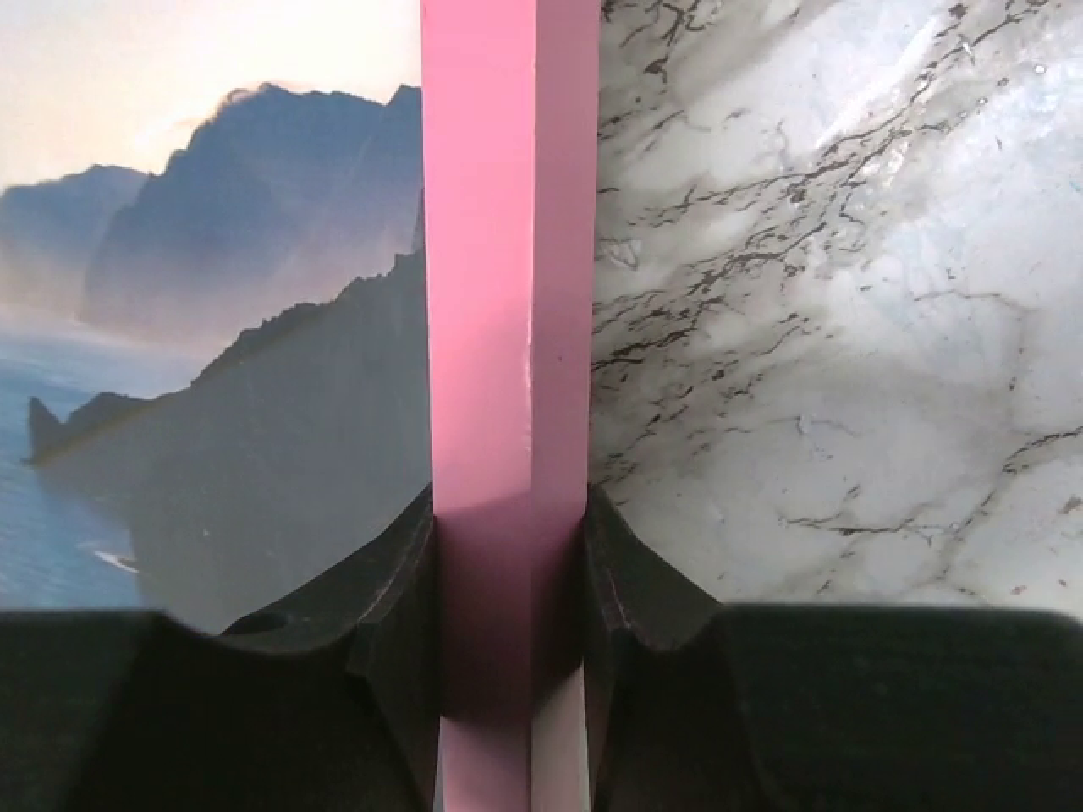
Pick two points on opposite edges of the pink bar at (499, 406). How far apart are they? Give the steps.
Real size: about 2.7 cm
Edges: (432, 406), (586, 406)
Size in pixels = 586 - 432 = 154 px
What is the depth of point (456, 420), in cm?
10.9
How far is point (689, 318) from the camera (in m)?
0.163
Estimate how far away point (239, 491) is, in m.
0.218
